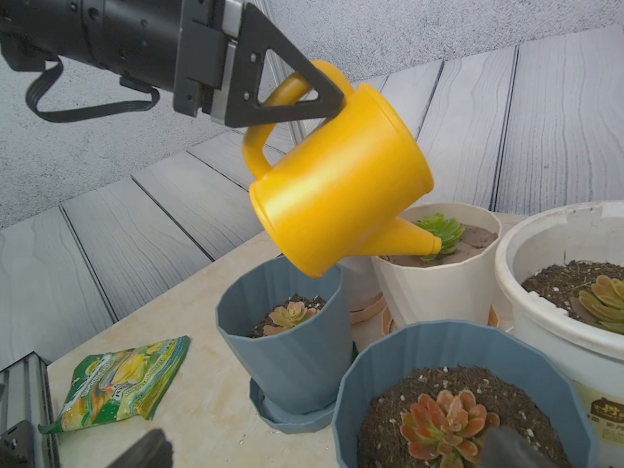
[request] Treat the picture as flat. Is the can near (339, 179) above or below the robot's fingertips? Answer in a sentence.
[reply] The can near (339, 179) appears above the robot's fingertips in the picture.
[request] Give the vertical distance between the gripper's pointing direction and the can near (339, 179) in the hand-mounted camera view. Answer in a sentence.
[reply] Go 26 mm up.
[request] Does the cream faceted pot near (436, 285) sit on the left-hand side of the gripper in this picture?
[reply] No
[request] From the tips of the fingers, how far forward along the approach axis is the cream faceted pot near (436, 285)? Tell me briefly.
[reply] About 190 mm, forward only.
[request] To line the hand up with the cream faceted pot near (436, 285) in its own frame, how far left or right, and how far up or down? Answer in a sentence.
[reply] You'd move 95 mm right and 73 mm down.
